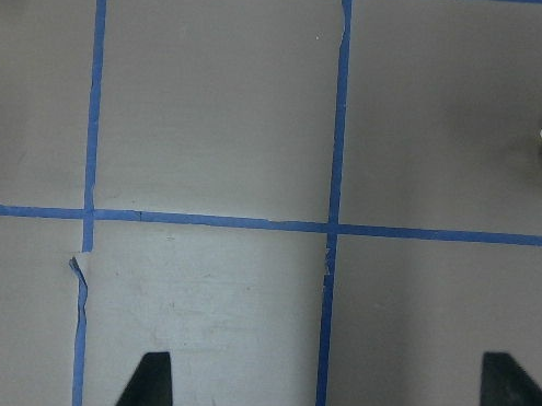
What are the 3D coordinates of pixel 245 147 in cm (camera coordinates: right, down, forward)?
(-2.4, -5.4, 49.2)

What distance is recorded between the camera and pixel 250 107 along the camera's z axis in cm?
49.0

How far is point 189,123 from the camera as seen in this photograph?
0.49m

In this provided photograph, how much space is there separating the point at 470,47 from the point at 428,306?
0.26 metres

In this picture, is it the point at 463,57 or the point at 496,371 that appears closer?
the point at 496,371

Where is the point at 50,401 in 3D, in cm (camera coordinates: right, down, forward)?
(-21.6, 19.5, 51.3)

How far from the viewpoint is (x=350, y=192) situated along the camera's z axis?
493 mm

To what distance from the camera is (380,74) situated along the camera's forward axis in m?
0.48

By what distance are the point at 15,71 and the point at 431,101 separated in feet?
1.33

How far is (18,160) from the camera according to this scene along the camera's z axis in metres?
0.50

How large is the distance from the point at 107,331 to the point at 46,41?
0.947 feet

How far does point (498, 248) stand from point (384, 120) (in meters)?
0.17

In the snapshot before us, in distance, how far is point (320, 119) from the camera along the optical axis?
1.605 feet

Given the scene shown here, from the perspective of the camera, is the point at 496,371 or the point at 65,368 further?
the point at 65,368

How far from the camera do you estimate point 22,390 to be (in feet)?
1.68

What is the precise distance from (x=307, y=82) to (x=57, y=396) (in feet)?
1.29

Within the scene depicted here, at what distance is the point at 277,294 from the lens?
0.50m

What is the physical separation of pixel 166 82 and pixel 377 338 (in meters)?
0.32

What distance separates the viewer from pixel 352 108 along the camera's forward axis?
48.8cm

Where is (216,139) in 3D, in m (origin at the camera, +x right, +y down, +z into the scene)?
(-0.053, -0.062, 0.492)
